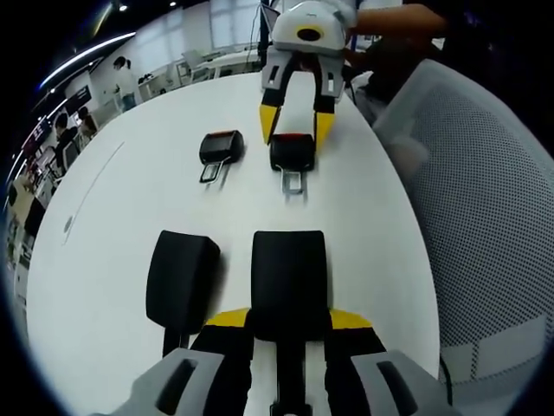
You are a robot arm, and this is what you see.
Guess how far the spot at pixel x=230, y=194 is from the lens.
Approximately 0.190 m.
i need the depth for the spot at pixel x=313, y=347
Roughly 0.114 m.
Which one is more in the foreground, the spot at pixel x=356, y=260 or the spot at pixel x=190, y=251?
The closer one is the spot at pixel x=190, y=251.
Which is nearest the camera out of the spot at pixel x=386, y=126 and the spot at pixel x=320, y=354?
The spot at pixel x=320, y=354 is closer.
distance from camera to the spot at pixel x=178, y=81?
Maybe 2.094 m.
What is the true 3D distance from the spot at pixel x=320, y=354 to the spot at pixel x=356, y=260?
That's roughly 0.085 m.
